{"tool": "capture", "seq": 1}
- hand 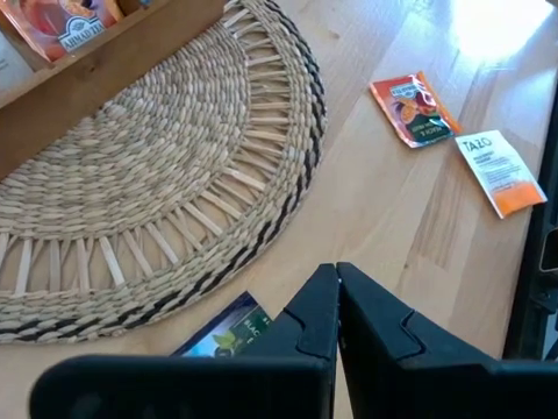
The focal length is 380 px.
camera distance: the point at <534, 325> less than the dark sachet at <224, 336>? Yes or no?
No
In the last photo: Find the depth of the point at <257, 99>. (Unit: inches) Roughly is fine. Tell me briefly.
Somewhere near 12 in.
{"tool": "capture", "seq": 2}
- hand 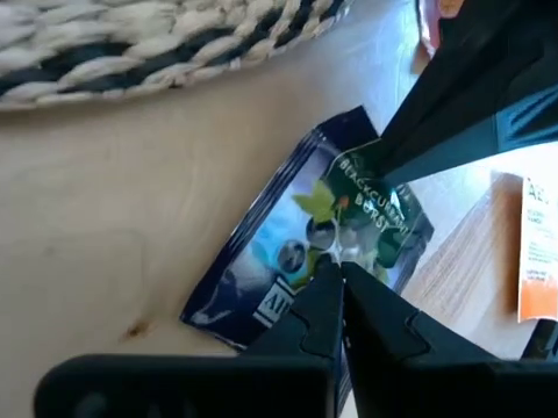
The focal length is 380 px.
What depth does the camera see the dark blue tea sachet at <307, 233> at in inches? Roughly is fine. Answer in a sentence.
The camera is 4 in from the dark blue tea sachet at <307, 233>.
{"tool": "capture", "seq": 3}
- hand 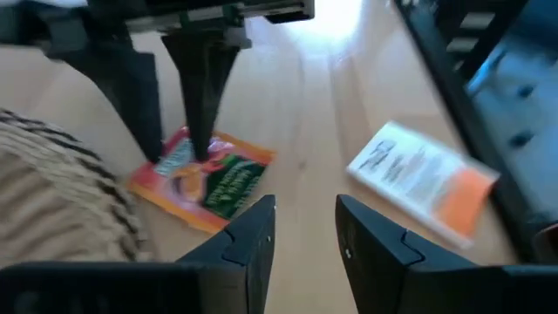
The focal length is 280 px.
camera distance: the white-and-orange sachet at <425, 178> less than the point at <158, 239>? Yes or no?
No
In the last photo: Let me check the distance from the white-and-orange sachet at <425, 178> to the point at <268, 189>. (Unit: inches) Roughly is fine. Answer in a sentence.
They're about 4 in apart.
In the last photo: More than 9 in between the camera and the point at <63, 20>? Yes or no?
No
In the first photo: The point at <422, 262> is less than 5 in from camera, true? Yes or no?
No
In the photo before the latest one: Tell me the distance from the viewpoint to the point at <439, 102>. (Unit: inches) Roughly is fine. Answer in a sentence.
It's about 5 in away.
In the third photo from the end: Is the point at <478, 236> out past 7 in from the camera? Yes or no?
Yes
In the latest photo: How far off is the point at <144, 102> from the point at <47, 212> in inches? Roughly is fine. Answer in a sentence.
I'd say 3 in.
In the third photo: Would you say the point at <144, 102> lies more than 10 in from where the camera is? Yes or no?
No
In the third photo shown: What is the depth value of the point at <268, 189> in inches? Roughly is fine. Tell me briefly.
Looks like 7 in.
